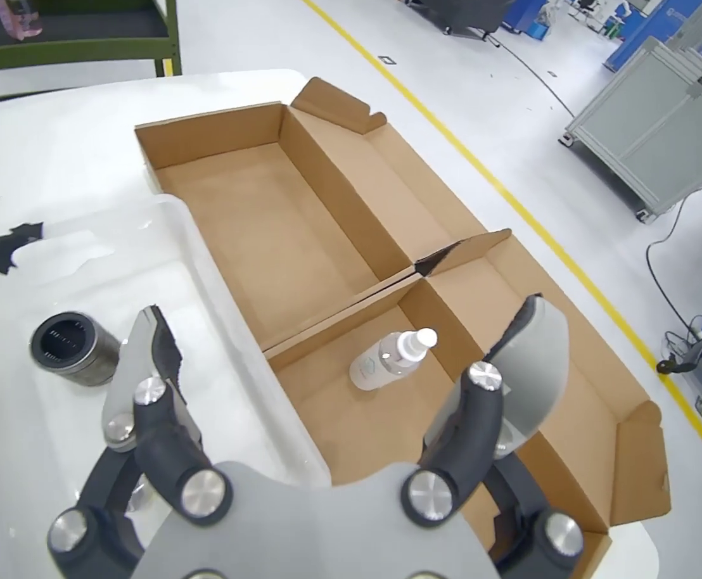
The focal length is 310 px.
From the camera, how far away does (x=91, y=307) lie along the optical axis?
0.295 m

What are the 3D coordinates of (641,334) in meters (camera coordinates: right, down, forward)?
(1.457, 0.224, 1.516)

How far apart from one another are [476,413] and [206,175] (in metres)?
0.452

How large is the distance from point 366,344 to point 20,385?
1.133ft

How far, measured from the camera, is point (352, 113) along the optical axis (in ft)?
1.715

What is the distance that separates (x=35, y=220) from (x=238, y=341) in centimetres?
30.6

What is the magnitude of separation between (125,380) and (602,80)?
17.649 ft

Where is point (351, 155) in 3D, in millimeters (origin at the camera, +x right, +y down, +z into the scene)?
(-3, -208, 465)

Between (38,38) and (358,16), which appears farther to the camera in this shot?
(358,16)

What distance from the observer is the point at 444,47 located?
2486 mm

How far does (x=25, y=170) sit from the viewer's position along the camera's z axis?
1.101 feet

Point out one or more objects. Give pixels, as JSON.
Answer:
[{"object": "bearing", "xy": [71, 349]}]

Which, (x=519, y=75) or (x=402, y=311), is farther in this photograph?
(x=519, y=75)

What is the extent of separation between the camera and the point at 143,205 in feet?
0.866

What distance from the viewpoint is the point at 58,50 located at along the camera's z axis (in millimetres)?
641

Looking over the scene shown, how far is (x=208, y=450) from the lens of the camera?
0.907ft

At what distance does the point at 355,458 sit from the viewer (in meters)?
0.307

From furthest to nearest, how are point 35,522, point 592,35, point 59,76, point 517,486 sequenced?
point 592,35, point 59,76, point 35,522, point 517,486
